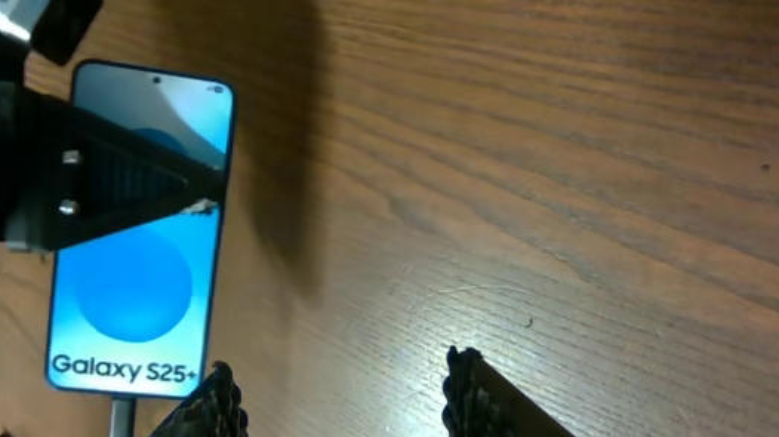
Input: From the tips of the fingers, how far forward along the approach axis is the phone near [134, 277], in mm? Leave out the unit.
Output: 127
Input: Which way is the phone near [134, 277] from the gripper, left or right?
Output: left
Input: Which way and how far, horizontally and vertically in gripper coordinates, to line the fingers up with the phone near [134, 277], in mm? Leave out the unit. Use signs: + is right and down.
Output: -94, 45
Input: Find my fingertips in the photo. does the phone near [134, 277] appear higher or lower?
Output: higher
